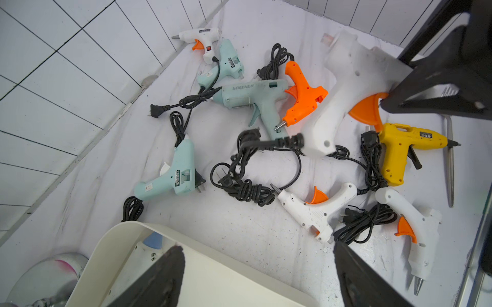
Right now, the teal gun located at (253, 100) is 28.9 centimeters from the gripper tips.
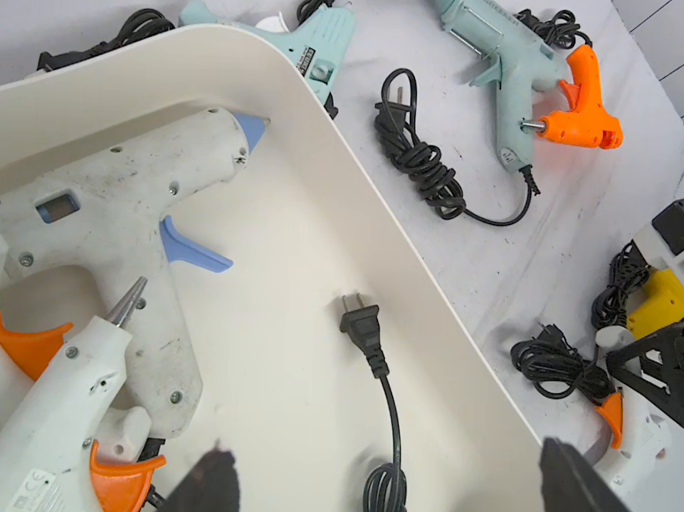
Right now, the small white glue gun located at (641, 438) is 35.3 centimeters from the gripper tips.
